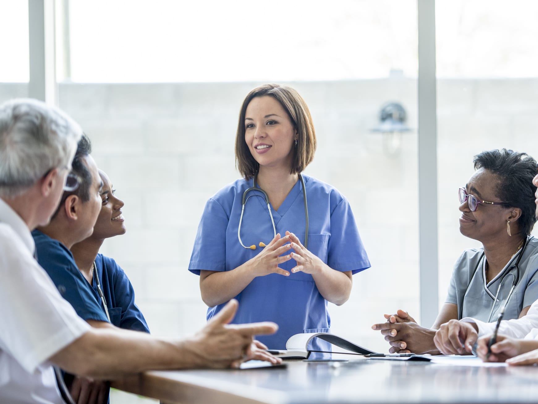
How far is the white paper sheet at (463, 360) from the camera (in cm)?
343.4
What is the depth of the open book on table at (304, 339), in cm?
359.3
